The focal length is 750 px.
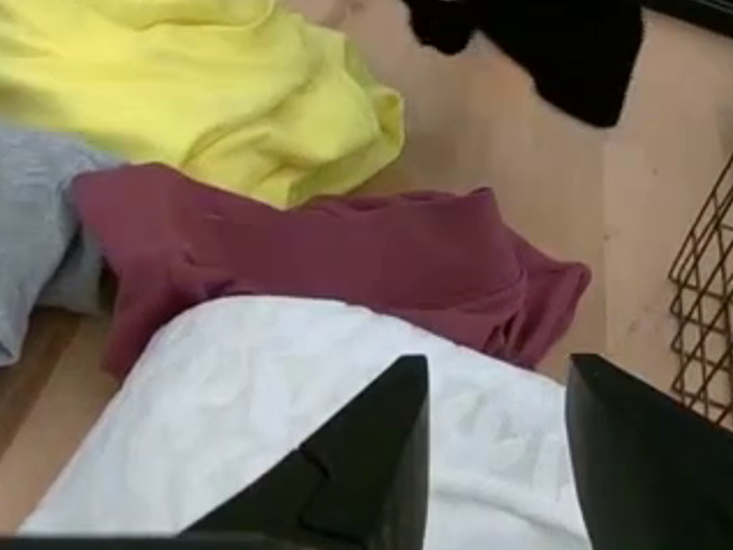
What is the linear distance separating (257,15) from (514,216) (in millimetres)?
174

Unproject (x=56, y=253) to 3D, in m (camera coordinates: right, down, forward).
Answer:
(-0.114, -0.008, 0.285)

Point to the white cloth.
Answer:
[283, 440]

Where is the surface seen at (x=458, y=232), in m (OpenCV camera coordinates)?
(0.038, -0.018, 0.304)

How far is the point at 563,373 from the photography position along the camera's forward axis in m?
0.349

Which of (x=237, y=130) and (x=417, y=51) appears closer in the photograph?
(x=237, y=130)

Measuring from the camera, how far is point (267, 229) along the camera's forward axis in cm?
30.2

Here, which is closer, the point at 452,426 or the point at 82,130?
the point at 452,426

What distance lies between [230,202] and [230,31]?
112mm

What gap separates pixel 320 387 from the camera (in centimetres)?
23.2

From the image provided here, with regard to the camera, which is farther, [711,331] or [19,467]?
[711,331]

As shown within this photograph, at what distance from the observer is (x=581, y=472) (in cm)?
9.5

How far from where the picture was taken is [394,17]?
0.523 m

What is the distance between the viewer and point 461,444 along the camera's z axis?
235mm

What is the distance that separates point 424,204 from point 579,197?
165 mm

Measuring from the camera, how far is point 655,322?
385 mm

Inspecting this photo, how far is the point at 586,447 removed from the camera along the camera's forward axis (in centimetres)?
9.4

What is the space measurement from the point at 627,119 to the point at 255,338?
366 mm
